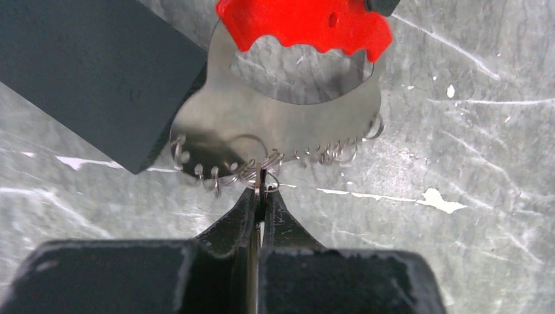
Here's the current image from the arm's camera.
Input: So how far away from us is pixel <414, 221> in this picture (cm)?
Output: approximately 22.2 centimeters
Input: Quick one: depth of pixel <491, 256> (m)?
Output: approximately 0.225 meters
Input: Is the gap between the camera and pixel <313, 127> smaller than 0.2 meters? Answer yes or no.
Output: yes
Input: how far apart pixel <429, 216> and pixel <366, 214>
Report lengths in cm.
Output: approximately 4.9 centimeters
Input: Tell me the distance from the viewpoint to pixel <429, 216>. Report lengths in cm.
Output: approximately 22.1 centimeters
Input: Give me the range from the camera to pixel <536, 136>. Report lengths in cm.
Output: approximately 20.3 centimeters
